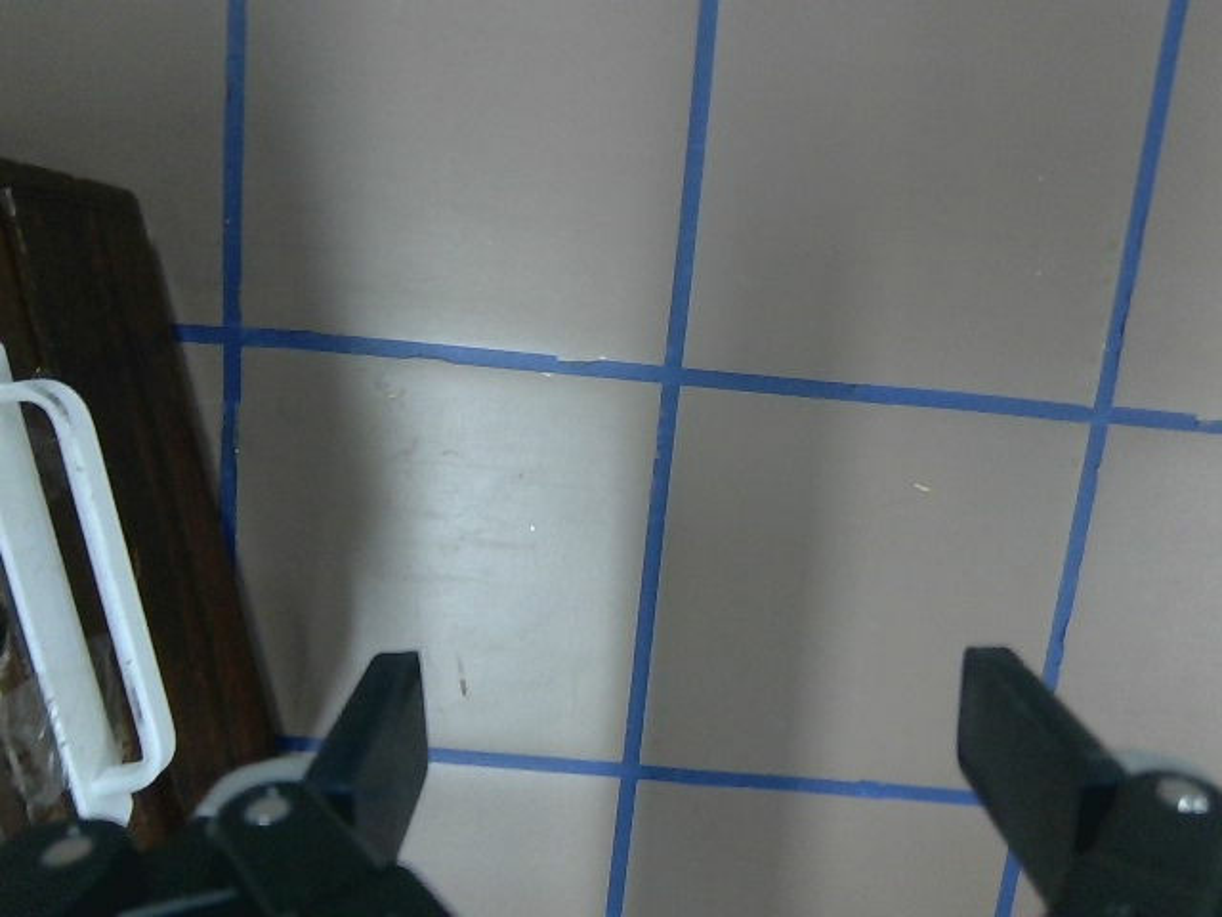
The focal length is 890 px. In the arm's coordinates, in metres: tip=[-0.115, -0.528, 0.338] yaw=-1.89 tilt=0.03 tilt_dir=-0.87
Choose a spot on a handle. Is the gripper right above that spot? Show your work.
Handle: at (104, 784)
Spot straight below the gripper: (652, 416)
Offset right in the picture: about -0.218 m
Offset up in the picture: about -0.116 m
Picture right, in the arm's axes = (cos(yaw), sin(yaw)) = (cos(-1.89), sin(-1.89)) = (-0.314, -0.949)
Picture up, in the arm's axes = (-sin(yaw), cos(yaw)) = (0.949, -0.314)
Move = offset right * picture right + offset up * picture up = -0.218 * (-0.314, -0.949) + (-0.116) * (0.949, -0.314) = (-0.042, 0.243) m
Goal = tip + move = (-0.115, -0.528) + (-0.042, 0.243) = (-0.157, -0.285) m
Length of the move = sqrt((-0.042)^2 + 0.243^2) = 0.247 m
Lined up (within 0.02 m)? 0.247 >= 0.02, so no
